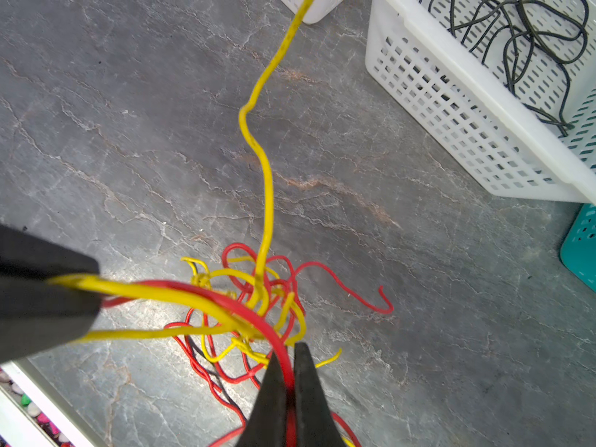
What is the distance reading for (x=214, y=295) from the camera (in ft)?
0.227

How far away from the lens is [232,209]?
237 mm

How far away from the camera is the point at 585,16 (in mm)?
300

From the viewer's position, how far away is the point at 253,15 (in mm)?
266

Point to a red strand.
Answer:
(289, 386)

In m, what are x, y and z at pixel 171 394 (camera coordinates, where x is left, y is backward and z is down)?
(0.107, -0.212, 0.135)

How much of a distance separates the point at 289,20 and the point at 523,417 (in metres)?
0.440

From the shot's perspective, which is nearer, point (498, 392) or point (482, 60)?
point (498, 392)

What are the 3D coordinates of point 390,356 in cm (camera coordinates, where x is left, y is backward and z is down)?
(-8.5, -23.9, 11.4)

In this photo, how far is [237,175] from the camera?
0.242 meters

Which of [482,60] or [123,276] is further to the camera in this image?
[482,60]

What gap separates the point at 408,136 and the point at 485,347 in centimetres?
20.8

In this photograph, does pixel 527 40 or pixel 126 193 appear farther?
pixel 527 40

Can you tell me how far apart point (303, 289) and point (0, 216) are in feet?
0.910

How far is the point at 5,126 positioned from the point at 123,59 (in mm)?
121

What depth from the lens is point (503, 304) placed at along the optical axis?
10.22 inches

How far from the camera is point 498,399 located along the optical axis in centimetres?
24.7

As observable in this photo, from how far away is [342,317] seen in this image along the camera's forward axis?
238 millimetres
